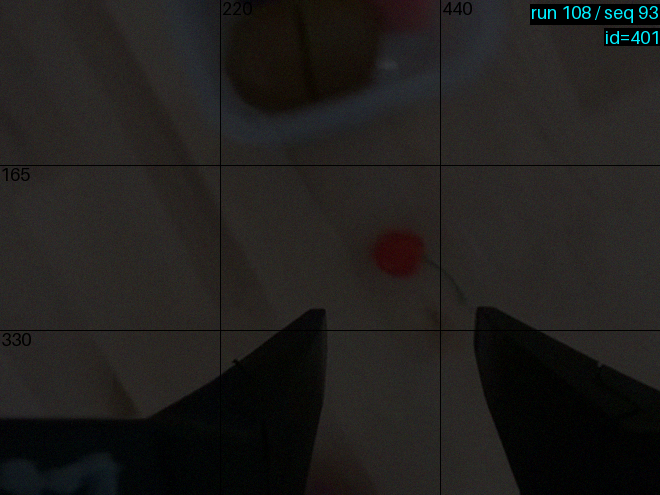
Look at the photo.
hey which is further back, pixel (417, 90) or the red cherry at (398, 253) The red cherry at (398, 253)
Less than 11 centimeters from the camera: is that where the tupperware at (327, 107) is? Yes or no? No
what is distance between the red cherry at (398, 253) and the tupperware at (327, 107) 8.1 centimeters
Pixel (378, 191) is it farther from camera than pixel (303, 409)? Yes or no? Yes
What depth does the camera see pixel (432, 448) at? 24.0 centimeters
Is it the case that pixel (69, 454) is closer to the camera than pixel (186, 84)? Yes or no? Yes
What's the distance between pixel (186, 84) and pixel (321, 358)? 18.1 centimeters
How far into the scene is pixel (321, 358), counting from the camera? 9.3 centimeters
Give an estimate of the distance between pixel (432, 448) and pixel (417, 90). 18.6 centimeters
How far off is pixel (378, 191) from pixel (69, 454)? 20.0 centimeters
